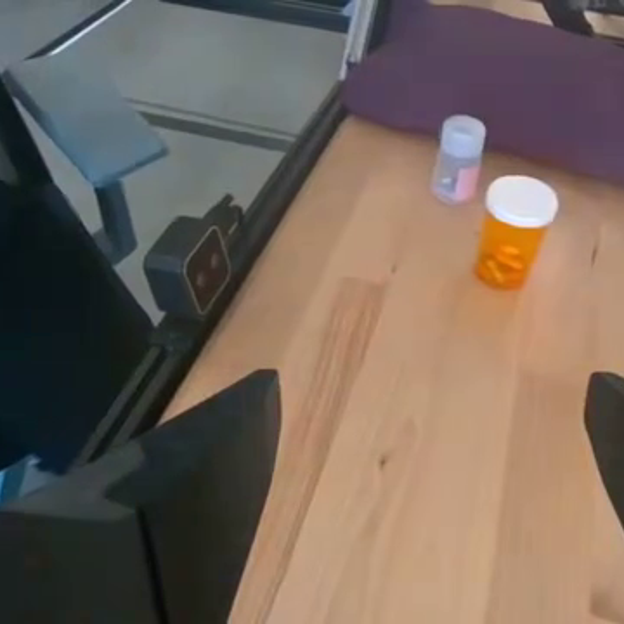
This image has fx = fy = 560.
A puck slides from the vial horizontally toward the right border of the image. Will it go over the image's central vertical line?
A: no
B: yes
A: no
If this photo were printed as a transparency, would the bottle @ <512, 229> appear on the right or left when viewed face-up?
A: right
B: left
A: right
